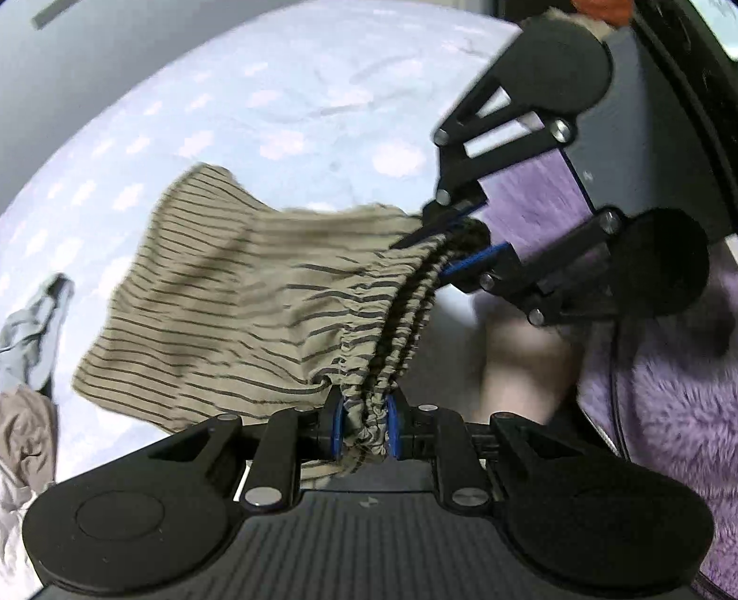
Point to the gathered elastic waistband. Return JSON.

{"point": [253, 297]}

Guess how far the pale sheet at pixel (291, 113) is from the lens. I need it in millimetres. Return JSON.

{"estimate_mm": 475}

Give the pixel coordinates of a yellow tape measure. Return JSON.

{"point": null}

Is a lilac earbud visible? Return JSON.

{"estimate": false}

